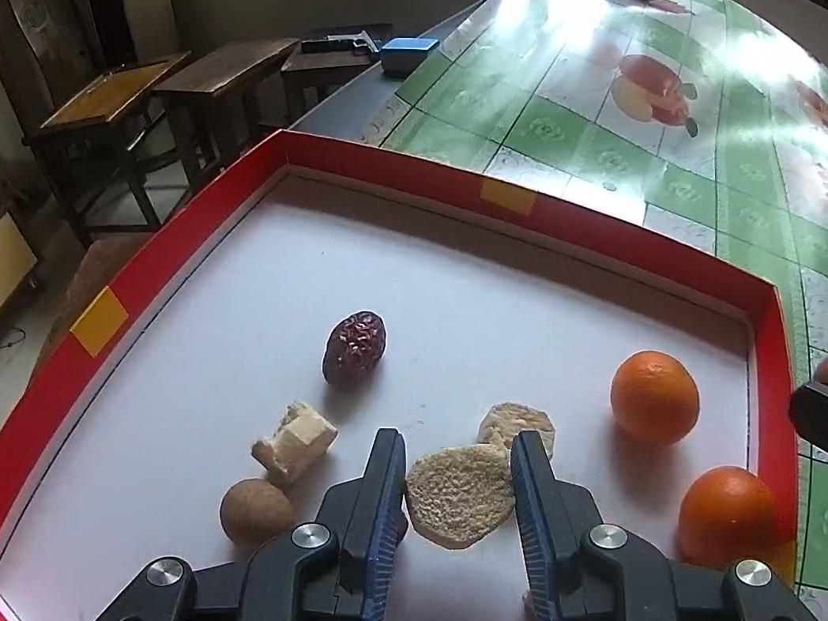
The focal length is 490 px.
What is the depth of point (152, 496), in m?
0.138
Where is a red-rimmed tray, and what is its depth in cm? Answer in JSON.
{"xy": [383, 163], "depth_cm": 22.7}
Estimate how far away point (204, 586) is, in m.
0.065
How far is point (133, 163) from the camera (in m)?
1.037
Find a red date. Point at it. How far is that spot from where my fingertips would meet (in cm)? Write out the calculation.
Where the fingertips would meet: pixel (454, 458), depth: about 13.1 cm
Red date: pixel (355, 347), depth: about 16.3 cm
Forward = object depth - fingertip depth = 16.3 - 13.1 = 3.2 cm
Right of the fingertips: about -3.4 cm
Down from the fingertips: about -2.9 cm
Total distance = sqrt(forward^2 + right^2 + down^2) = sqrt(3.2^2 + (-3.4)^2 + (-2.9)^2) = 5.5 cm
